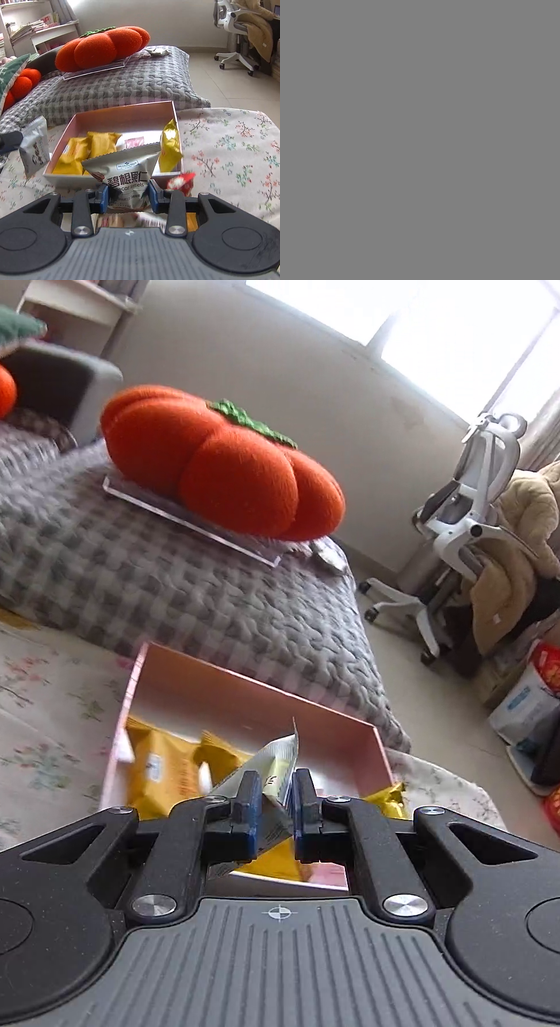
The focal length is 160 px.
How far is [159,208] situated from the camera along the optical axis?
91mm

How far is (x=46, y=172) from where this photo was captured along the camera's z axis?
27.1cm

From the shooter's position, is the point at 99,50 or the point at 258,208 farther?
the point at 99,50

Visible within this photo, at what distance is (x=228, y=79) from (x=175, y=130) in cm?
135.6

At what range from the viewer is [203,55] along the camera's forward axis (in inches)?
71.89

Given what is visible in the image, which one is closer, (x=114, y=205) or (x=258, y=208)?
(x=114, y=205)

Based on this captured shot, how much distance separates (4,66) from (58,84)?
0.334 m

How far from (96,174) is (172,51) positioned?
699mm

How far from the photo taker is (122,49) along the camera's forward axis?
464 millimetres

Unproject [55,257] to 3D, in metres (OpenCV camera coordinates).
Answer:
(-0.027, 0.038, 0.036)

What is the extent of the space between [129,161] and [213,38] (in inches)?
96.35

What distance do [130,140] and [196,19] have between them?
2.218 m

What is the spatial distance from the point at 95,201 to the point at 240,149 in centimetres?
31.1

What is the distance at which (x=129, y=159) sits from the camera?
124mm

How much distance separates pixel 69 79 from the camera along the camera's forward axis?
1.826 feet

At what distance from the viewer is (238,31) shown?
103.2 cm

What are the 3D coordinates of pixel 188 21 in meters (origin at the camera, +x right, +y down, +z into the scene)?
(0.679, -1.594, 1.659)

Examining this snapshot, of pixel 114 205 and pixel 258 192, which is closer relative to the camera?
pixel 114 205

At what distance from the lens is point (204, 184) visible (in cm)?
25.0

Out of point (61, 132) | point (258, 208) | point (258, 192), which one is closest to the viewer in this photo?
point (258, 208)

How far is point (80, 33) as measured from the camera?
1781 millimetres

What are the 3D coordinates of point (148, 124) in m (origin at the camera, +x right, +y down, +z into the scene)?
(0.021, -0.036, 0.382)

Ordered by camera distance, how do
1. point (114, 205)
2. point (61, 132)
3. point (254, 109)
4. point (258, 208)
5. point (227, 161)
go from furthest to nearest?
point (254, 109)
point (61, 132)
point (227, 161)
point (258, 208)
point (114, 205)
